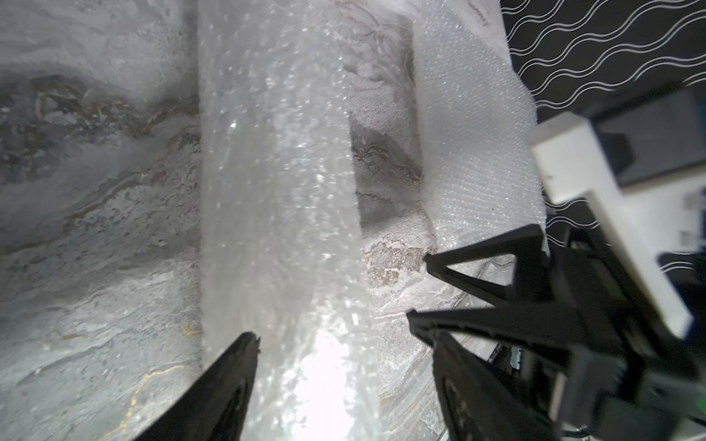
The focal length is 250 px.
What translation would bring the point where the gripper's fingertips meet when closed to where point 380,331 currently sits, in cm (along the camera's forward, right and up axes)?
(15.2, 3.2, -6.4)

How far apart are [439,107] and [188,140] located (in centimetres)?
29.1

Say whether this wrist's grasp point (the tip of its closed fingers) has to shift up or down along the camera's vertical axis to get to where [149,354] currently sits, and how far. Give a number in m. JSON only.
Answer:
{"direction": "down", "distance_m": 0.029}

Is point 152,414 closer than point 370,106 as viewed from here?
Yes

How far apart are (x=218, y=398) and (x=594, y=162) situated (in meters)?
0.159

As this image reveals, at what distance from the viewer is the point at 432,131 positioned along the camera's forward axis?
1.034 feet

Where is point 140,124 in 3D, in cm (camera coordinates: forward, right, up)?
(14.9, -12.6, 4.8)

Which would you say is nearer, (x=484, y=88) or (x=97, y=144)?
(x=97, y=144)

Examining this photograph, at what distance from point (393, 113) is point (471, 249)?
0.533 ft

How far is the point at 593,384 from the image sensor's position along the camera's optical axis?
10.5cm

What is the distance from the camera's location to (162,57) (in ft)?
0.515

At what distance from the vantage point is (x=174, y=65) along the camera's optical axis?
160 mm

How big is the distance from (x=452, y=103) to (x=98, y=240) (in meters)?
0.386

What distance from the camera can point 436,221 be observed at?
30.9 cm

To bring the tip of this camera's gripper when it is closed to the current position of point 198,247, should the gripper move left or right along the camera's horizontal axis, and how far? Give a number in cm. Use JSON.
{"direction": "left", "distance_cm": 9.9}

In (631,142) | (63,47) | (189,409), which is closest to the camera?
(189,409)

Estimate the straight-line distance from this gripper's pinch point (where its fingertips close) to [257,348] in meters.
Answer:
0.036

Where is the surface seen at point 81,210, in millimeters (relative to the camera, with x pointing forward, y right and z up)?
(133, -144, 0)

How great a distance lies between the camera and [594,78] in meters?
0.490

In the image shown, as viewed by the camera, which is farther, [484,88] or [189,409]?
[484,88]

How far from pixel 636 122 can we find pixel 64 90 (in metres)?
0.265

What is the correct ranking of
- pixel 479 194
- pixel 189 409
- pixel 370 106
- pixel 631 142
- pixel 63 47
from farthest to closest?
pixel 479 194 > pixel 370 106 > pixel 63 47 > pixel 631 142 > pixel 189 409

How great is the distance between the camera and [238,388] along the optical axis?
0.087 meters

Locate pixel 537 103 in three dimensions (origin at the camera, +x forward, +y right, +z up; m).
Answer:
(0.562, 0.431, 0.228)

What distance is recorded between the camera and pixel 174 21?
16.2 centimetres

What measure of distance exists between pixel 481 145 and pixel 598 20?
1.186 ft

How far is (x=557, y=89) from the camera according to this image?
1.748ft
